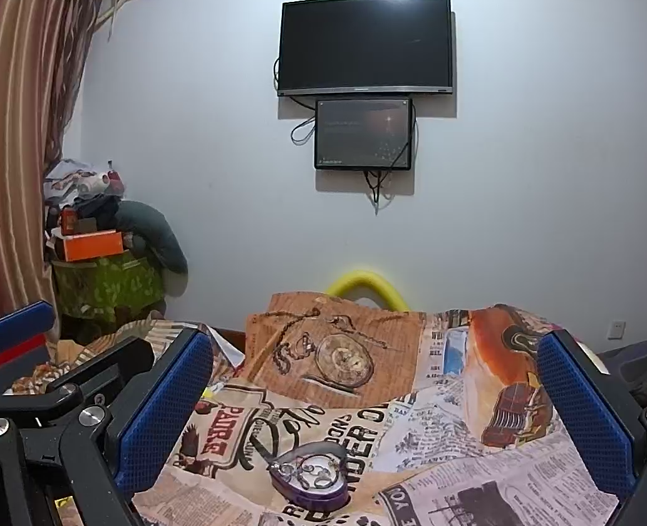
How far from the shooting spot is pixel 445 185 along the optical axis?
4.931 ft

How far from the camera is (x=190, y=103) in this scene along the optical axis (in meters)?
1.716

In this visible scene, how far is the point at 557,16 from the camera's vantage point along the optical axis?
3.892 feet

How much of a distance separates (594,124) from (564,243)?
0.538m

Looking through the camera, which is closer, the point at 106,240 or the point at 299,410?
the point at 299,410

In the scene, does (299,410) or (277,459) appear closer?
(277,459)

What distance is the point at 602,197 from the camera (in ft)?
4.348

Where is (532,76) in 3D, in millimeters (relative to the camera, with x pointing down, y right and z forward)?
(-764, 854, 1294)

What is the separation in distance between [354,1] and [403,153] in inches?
27.48

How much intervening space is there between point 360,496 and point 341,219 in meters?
1.324

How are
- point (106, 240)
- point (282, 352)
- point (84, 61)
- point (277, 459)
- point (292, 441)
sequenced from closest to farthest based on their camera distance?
1. point (277, 459)
2. point (292, 441)
3. point (282, 352)
4. point (106, 240)
5. point (84, 61)

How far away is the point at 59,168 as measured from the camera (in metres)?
1.772

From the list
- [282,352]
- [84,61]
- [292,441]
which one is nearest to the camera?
[292,441]

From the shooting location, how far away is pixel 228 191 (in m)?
1.757

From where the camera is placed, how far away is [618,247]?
1.351 meters

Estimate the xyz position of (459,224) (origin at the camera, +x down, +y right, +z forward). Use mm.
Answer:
(-155, 559, 1525)

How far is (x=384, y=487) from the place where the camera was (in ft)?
1.368

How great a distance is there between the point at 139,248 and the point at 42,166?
71.7 centimetres

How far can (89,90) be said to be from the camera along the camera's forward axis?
6.159 ft

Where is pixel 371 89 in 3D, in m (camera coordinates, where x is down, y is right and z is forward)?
(-0.688, 0.181, 1.419)

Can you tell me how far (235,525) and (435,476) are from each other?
0.241m

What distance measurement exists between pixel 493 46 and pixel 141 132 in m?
1.771

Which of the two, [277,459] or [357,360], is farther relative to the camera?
[357,360]
